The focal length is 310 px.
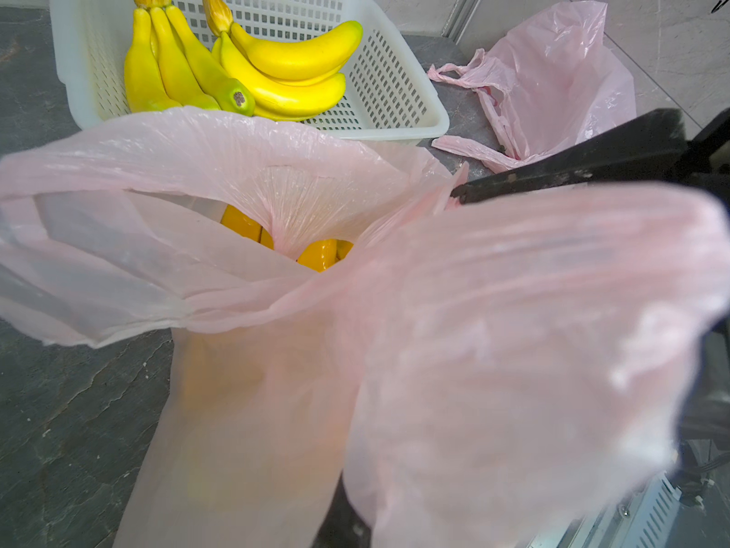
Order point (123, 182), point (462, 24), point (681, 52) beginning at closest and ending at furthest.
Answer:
1. point (123, 182)
2. point (681, 52)
3. point (462, 24)

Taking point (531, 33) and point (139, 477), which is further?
point (531, 33)

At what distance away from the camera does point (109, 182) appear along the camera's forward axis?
0.11m

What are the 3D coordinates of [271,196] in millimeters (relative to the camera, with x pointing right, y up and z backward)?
(-49, 38, -161)

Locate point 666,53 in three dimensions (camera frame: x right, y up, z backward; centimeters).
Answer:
(51.0, 34.8, -48.0)

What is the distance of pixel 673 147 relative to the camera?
0.09 m

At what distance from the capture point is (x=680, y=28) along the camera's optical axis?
459mm

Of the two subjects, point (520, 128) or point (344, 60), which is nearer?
point (344, 60)

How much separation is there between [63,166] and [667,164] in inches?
7.93

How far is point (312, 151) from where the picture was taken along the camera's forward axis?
157mm

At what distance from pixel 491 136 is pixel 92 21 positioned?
22.71 inches

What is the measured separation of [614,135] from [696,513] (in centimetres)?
51.7

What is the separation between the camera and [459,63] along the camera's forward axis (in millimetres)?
677

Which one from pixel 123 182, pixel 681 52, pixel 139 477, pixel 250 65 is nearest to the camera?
pixel 123 182

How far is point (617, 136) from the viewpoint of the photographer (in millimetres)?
105

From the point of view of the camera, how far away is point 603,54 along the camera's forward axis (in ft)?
1.52

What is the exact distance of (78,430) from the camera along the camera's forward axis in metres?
0.23

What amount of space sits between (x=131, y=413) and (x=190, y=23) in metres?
0.41

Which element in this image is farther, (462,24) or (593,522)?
(462,24)

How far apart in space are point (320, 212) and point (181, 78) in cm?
24.9

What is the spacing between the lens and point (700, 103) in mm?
469

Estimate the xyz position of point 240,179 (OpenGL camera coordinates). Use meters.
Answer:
(-0.060, 0.043, -0.149)

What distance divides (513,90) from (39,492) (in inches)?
31.03
